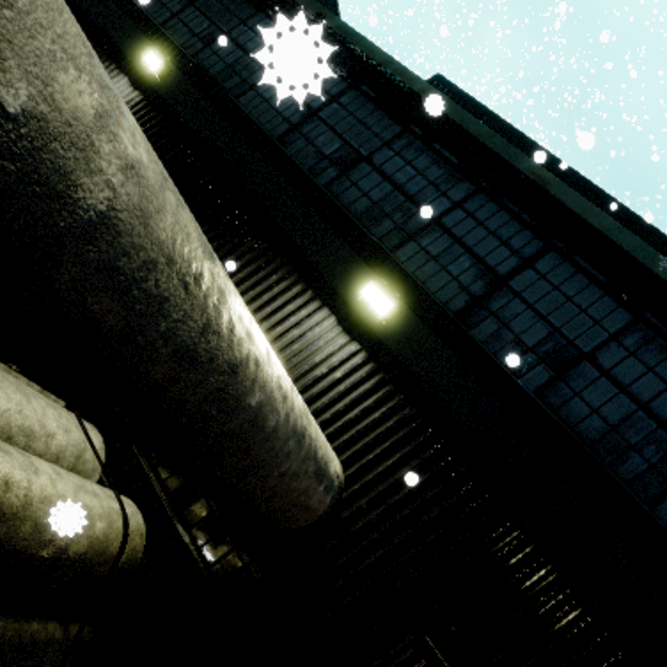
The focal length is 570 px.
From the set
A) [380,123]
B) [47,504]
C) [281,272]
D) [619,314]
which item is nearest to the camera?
[47,504]

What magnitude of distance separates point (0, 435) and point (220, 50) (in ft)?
24.5

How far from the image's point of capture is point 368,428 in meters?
5.94

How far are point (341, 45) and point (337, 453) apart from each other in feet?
20.6

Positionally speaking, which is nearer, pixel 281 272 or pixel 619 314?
pixel 619 314

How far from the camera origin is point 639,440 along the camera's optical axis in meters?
5.55

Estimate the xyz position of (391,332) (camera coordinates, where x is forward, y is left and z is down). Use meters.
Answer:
(6.45, -0.62, 0.02)

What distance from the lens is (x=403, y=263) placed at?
23.1 feet

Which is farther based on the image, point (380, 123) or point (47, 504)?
point (380, 123)

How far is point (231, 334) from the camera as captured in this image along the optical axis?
2.79 m

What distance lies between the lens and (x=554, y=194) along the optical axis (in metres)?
6.80

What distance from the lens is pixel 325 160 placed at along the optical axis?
8106 mm

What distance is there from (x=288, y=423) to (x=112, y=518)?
245 centimetres

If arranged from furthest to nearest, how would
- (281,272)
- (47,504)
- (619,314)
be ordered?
(281,272) > (619,314) > (47,504)

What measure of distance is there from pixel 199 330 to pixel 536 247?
5.28m

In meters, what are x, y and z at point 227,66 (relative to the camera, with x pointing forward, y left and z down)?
(9.48, 1.71, -4.16)

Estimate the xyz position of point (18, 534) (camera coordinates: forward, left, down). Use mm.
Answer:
(3893, 2318, 1482)

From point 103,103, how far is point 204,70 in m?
8.60

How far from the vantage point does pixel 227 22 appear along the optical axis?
32.9 feet

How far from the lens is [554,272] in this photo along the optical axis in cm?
661

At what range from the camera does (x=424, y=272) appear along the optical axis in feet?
22.7

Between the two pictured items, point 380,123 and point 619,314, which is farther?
point 380,123

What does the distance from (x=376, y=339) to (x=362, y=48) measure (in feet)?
15.2
